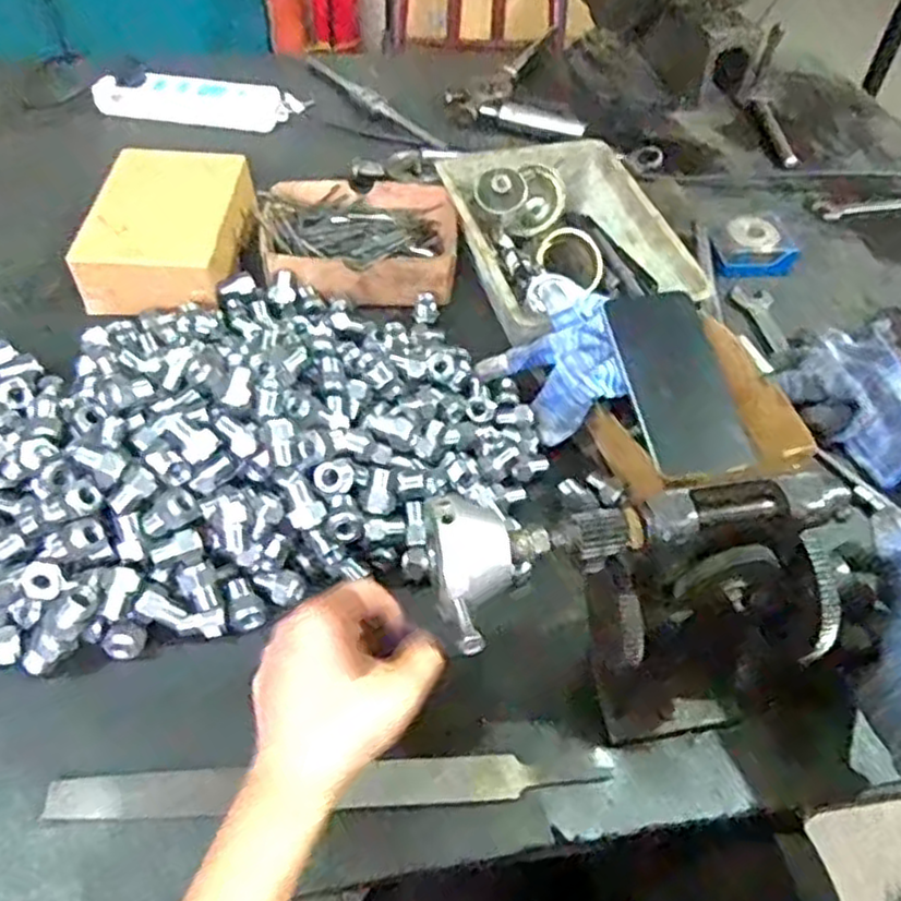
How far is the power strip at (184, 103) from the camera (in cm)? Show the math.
Edge pixels: (91, 88), (304, 111)
Actual size ≈ 24.2 cm
Size in the image = sqrt((304 - 91)^2 + (111 - 88)^2) = 214 px
Focal length ≈ 780 px
Distance from the camera = focal length * actual size / size in the image = 780 * 24.2 / 214 = 88.2 cm
